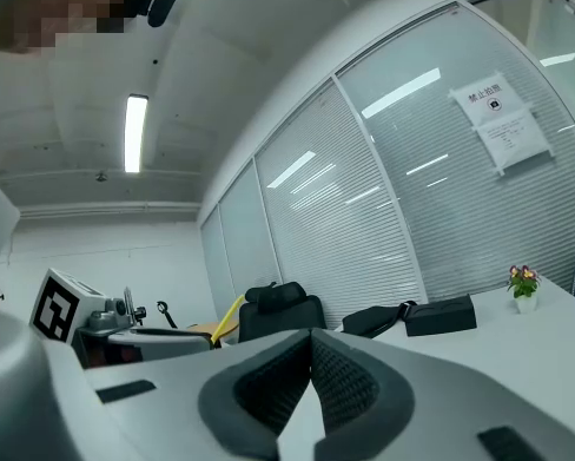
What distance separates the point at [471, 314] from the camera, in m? Approx. 0.329 meters.
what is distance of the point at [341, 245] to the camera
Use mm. Approx. 1052 millimeters.
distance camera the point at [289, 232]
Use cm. Approx. 140.2 centimeters.
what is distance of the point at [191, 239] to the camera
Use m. Approx. 3.203 meters.
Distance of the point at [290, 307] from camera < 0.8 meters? No.
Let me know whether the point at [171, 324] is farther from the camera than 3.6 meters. No.
